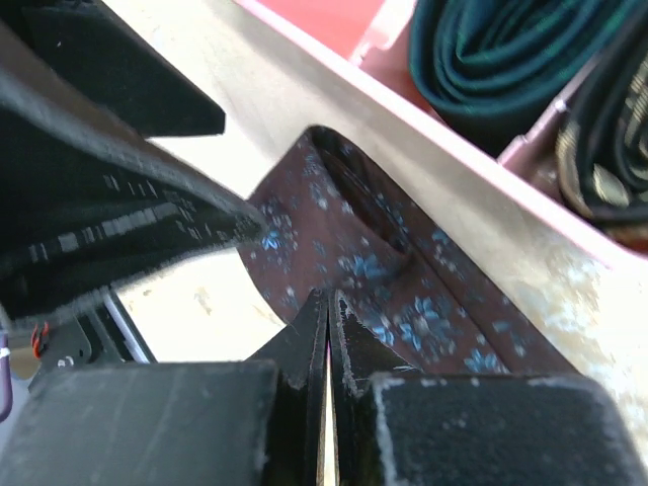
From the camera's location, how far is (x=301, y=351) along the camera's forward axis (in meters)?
0.087

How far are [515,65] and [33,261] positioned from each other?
15.2 centimetres

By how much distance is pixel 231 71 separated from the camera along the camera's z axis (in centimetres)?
26.6

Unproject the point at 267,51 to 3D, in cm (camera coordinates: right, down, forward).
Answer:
(-4.1, -12.6, 25.1)

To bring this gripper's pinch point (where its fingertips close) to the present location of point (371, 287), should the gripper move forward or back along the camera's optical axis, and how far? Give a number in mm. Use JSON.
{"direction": "forward", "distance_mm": 26}

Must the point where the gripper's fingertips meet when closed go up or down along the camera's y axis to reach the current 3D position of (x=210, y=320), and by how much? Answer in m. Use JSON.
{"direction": "down", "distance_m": 0.031}

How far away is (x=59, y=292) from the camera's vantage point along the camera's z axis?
114 millimetres

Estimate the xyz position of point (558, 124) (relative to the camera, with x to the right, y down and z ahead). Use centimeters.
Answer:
(6.9, -3.8, 11.9)

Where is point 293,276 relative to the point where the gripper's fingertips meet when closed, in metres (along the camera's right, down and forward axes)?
(-0.016, -0.005, 0.030)

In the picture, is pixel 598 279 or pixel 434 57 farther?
pixel 598 279

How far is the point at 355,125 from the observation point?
0.727ft

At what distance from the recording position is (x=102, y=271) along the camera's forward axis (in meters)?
0.121

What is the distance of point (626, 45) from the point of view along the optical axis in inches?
4.26

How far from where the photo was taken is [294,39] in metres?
0.141

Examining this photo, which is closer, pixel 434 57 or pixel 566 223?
pixel 566 223

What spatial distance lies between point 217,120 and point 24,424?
0.176 meters

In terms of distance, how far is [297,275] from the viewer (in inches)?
7.03

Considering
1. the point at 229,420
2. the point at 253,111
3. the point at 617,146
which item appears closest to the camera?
the point at 229,420

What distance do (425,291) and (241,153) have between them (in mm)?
150

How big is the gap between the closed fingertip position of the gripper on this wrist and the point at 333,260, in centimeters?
2.3

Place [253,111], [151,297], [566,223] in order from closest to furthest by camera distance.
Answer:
1. [566,223]
2. [253,111]
3. [151,297]

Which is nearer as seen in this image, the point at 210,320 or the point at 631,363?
the point at 631,363

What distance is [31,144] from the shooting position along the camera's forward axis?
8.8 cm

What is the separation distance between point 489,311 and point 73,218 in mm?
166

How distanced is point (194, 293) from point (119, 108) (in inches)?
5.79

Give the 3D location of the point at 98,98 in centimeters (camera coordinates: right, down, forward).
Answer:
(-9.5, -6.1, 16.1)

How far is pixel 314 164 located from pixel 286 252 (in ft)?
0.137
